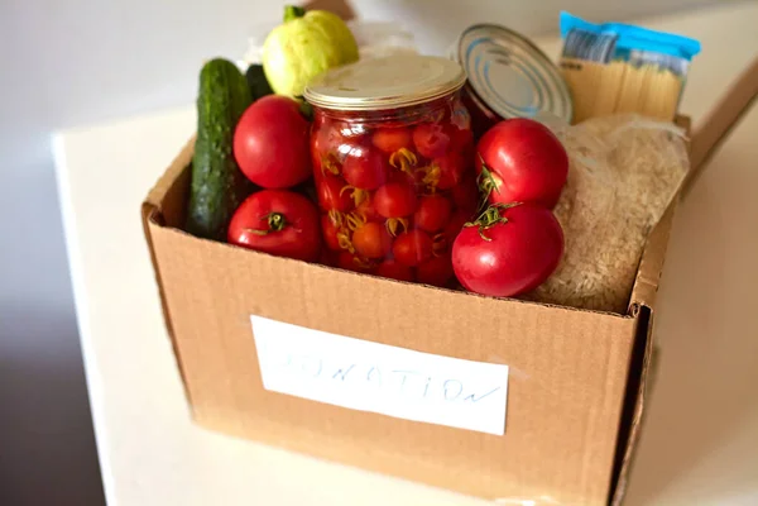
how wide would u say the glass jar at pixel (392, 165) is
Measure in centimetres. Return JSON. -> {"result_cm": 8.7}
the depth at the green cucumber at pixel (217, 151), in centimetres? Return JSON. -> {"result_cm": 64.9}
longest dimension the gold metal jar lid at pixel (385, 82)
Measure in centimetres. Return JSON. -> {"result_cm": 8.6}
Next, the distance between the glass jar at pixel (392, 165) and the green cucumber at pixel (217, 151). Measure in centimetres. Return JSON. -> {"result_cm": 12.2}
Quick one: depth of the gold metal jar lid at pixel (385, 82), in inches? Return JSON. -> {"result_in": 22.9}
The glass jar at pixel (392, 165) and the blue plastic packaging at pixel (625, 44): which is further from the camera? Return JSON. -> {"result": "blue plastic packaging"}
